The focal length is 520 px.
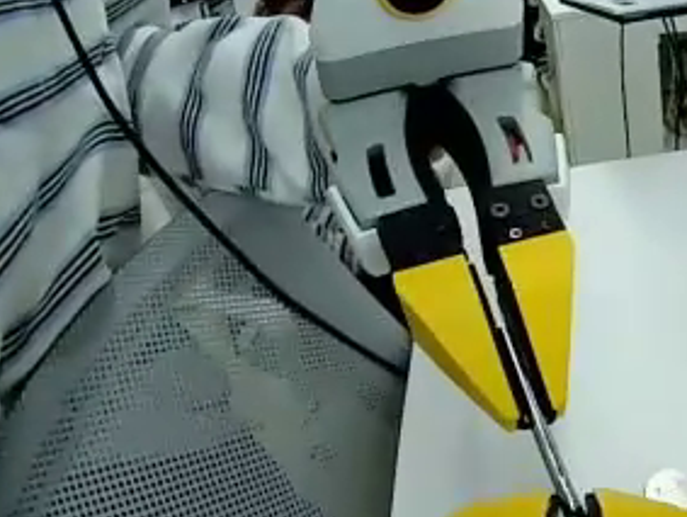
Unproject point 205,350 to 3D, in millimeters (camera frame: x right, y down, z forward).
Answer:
(-79, 48, 274)

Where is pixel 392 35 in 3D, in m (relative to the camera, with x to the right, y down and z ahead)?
(0.012, -0.074, 0.163)

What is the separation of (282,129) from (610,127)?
6.166 feet

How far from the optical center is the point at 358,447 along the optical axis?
1.004 ft

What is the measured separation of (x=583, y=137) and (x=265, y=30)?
6.262 feet

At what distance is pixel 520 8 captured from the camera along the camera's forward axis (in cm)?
15.8

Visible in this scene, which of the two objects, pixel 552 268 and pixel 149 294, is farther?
pixel 149 294

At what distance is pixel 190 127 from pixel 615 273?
12.14 inches

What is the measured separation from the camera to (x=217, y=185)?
1.019ft

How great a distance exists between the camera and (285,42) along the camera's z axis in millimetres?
276

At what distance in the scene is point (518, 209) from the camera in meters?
0.14

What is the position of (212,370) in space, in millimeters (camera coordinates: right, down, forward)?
(-75, 58, 272)

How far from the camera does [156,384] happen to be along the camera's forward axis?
24.9cm

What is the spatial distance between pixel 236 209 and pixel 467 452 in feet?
0.64

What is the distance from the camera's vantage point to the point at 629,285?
0.32m

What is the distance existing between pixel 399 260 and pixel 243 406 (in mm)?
169

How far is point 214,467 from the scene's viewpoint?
9.69 inches

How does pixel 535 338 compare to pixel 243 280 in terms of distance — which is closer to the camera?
pixel 535 338

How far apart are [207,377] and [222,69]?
169 millimetres

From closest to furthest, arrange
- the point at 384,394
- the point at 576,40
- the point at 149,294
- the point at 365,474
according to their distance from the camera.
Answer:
the point at 149,294, the point at 365,474, the point at 384,394, the point at 576,40

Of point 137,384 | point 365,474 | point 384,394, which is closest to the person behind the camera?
point 137,384

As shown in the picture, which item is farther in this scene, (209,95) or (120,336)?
(209,95)

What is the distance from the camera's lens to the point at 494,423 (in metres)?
0.27
